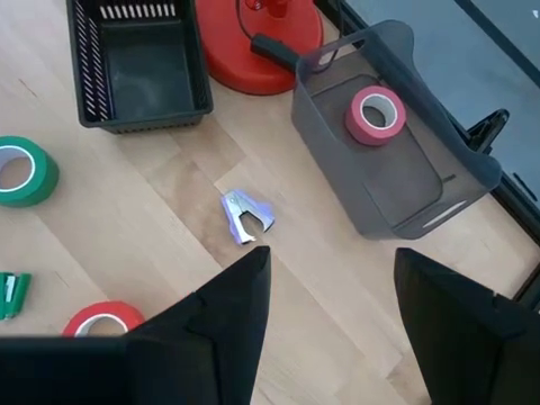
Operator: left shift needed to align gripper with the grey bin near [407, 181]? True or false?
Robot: False
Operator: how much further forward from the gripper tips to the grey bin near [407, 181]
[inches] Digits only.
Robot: 12.0
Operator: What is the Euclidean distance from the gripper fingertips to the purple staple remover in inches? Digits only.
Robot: 10.3
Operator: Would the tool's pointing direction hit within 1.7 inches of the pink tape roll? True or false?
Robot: False
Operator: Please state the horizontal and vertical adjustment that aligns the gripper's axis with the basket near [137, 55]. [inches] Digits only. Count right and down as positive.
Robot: [-7.4, -2.5]
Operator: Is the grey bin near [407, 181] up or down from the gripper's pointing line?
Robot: down
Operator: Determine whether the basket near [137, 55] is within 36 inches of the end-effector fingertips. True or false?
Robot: True
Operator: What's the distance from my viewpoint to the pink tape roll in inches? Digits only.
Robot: 15.9
